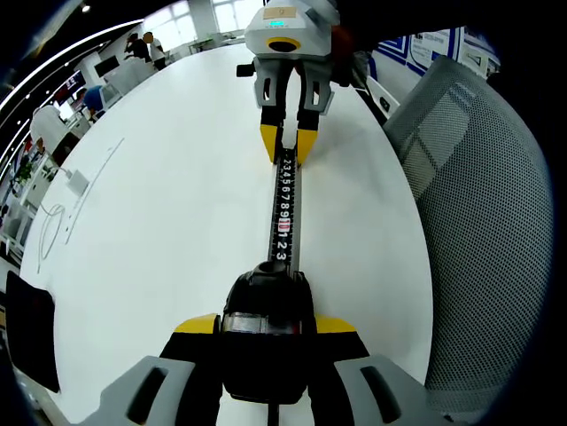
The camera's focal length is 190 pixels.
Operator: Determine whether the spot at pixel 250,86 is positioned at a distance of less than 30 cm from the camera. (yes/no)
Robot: no
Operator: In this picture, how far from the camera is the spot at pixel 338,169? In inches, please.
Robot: 8.5 in
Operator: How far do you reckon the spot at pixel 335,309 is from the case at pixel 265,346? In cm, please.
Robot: 9.3 cm
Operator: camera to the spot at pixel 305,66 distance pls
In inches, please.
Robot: 5.5 in
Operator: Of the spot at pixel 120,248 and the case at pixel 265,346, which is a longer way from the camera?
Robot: the spot at pixel 120,248
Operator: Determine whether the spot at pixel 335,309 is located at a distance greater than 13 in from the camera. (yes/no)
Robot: no
